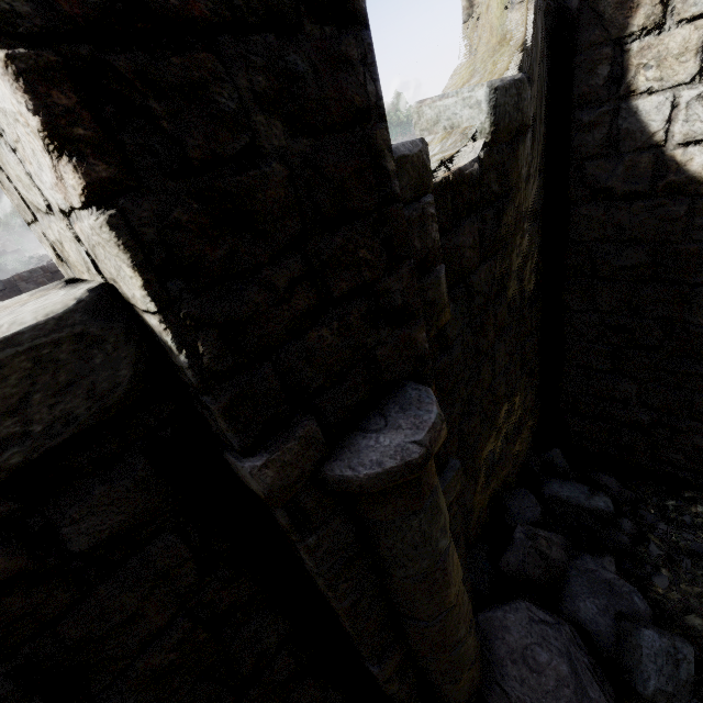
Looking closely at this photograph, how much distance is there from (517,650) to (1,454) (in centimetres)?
461

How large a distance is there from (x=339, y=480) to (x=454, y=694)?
327 cm

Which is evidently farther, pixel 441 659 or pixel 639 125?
pixel 639 125

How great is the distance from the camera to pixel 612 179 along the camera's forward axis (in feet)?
12.5

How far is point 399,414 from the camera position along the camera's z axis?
1866mm

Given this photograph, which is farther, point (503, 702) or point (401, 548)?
point (503, 702)

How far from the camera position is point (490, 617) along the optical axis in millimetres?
3801

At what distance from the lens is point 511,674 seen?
3480 mm

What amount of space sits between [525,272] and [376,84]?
3182 millimetres

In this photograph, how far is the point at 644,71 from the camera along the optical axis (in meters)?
3.24

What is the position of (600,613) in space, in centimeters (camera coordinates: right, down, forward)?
(276, 291, 390)

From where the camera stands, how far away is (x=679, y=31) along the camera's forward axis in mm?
2990

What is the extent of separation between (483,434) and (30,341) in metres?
4.11

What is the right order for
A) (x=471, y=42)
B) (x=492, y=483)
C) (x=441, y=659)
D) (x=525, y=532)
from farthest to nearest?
(x=492, y=483) > (x=525, y=532) > (x=471, y=42) > (x=441, y=659)

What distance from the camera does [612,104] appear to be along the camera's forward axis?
3490 mm

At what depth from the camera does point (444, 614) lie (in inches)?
103

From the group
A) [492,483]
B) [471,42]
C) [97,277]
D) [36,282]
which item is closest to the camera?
[97,277]

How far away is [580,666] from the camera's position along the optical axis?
3.51 meters

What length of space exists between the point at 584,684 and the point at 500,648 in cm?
77

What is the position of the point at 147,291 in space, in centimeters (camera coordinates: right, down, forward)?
(-62, -18, 107)

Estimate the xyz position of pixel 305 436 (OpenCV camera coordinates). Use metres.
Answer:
(-0.21, 0.38, 1.58)

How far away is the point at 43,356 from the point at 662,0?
5.02 meters
